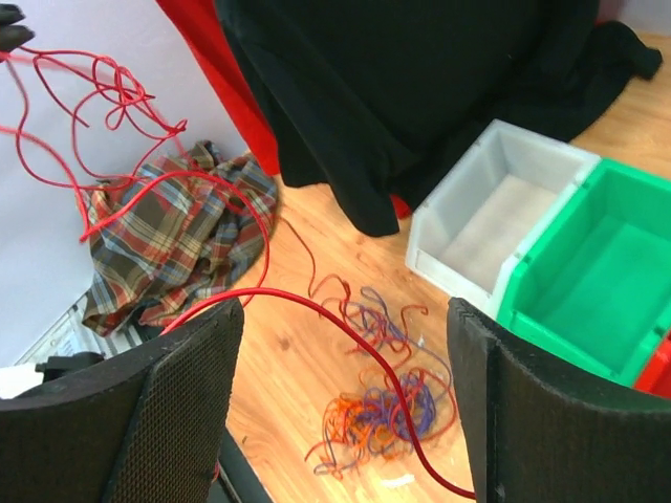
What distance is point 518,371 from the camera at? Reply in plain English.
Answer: Point 518,371 is at a depth of 3.2 inches.
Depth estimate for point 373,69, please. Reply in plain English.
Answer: The camera sees point 373,69 at a depth of 15.3 inches.
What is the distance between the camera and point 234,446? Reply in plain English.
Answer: From where the picture was taken, point 234,446 is about 20.7 inches away.
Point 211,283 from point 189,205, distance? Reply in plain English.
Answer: The Euclidean distance from point 211,283 to point 189,205 measures 4.4 inches.
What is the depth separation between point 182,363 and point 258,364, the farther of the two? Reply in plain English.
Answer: Along the optical axis, point 258,364 lies beyond point 182,363 by 18.3 inches.
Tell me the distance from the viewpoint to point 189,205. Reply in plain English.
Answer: In this image, the depth of point 189,205 is roughly 24.3 inches.
